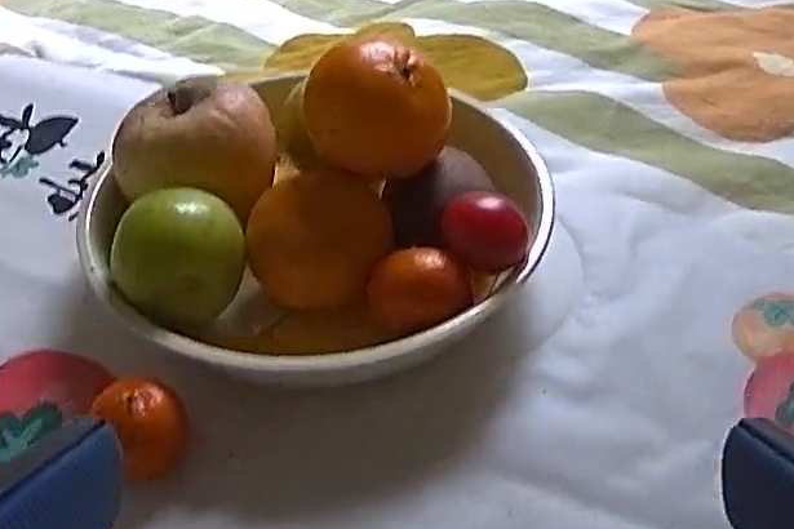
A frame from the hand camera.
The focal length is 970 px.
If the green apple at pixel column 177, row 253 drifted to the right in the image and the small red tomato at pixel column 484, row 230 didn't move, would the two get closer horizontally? yes
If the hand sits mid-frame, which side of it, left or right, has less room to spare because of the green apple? left
